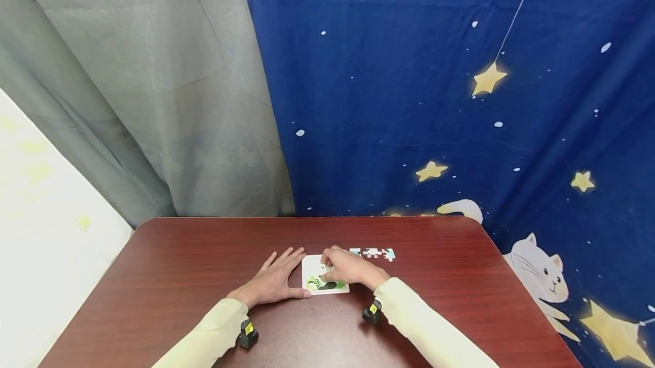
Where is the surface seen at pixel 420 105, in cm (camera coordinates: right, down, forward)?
(16.7, -16.7, 46.5)

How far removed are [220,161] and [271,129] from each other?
164mm

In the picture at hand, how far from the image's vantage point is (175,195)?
65.0 cm

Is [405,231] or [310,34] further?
[405,231]

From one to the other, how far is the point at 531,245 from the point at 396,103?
48.9 cm

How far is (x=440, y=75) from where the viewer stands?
0.429 meters

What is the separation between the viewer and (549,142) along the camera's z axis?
51.2cm

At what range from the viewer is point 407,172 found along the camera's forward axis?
0.607 m

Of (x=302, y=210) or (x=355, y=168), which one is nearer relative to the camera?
(x=355, y=168)

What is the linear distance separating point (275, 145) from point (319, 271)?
347 mm

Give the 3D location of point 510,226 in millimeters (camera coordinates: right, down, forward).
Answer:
(488, 133, 668)

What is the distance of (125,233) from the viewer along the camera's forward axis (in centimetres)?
64.1

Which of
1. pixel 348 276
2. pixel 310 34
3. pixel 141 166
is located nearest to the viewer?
pixel 310 34

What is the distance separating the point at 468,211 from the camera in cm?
77.7

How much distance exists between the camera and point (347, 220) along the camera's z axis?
0.734 meters

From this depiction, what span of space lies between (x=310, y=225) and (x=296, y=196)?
0.371 feet

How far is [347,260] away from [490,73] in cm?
48.8

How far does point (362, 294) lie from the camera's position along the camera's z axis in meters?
0.555

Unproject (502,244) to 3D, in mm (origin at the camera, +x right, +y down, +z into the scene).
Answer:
(476, 189, 680)

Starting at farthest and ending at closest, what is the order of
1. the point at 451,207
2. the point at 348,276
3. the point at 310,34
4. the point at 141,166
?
the point at 451,207, the point at 141,166, the point at 348,276, the point at 310,34

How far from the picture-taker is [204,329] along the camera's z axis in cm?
39.1

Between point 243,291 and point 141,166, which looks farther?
point 141,166

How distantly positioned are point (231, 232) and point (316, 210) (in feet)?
0.801
